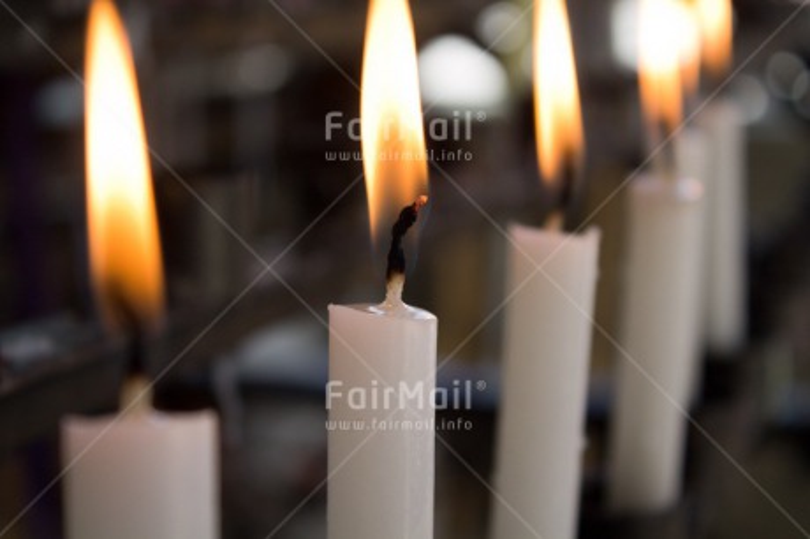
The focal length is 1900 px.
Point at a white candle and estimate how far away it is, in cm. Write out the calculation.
Location: (657, 342)
Endpoints: (643, 508), (668, 180)
Span in the image = √((668 - 643)² + (508 - 180)²) = 329 px
Real span ≈ 9.5 cm
Distance = focal length · real span / span in the image = 1900 · 9.5 / 329 = 54.9 cm
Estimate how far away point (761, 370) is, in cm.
65.7
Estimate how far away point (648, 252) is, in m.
0.55
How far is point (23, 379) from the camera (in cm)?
44.9
